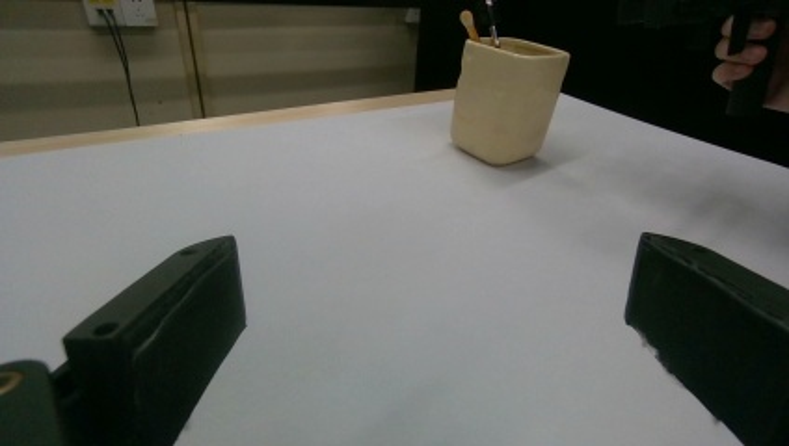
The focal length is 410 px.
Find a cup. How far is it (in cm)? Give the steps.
Location: (507, 99)
Edge pixels: (457, 92), (553, 111)
Apparent span = √((553 - 457)² + (111 - 92)²) = 98 px
Real span ≈ 9.8 cm
Depth = focal length × real span / apparent span = 410 × 9.8 / 98 = 41.0 cm
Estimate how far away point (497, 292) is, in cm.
25.7
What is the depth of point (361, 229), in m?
0.300
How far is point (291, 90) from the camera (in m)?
1.601
